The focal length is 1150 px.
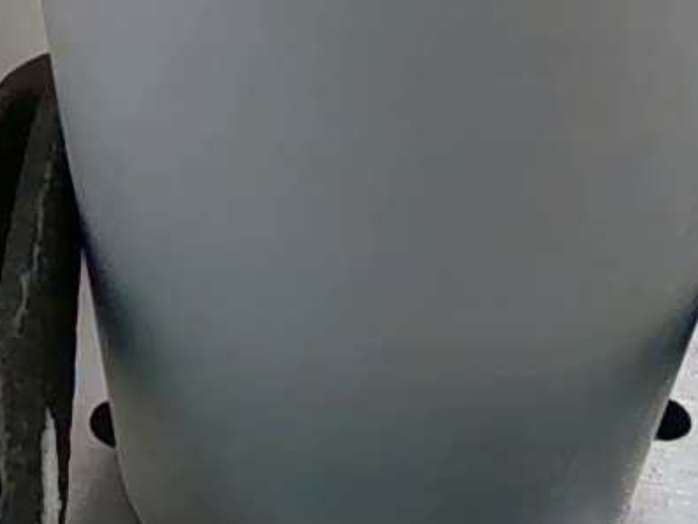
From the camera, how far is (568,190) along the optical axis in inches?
2.37

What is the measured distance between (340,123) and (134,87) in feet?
0.04

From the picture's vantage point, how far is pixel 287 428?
0.07 metres

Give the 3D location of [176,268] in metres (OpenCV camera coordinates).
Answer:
(-0.011, 0.000, 0.069)

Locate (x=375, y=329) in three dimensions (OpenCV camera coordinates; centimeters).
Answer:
(0.1, 0.4, 6.7)

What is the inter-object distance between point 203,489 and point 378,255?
3.1cm

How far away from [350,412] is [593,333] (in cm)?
1.5

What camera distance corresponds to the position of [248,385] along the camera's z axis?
73 mm

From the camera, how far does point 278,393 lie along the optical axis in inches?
2.85

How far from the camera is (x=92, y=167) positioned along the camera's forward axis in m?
0.07

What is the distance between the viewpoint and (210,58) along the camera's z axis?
5.5 cm

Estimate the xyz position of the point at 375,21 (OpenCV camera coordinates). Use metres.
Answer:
(0.001, -0.011, 0.051)

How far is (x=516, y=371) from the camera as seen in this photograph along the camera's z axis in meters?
0.07

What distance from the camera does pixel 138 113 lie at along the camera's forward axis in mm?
61

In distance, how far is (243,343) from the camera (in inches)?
2.76

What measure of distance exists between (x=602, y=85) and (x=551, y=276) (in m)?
0.01
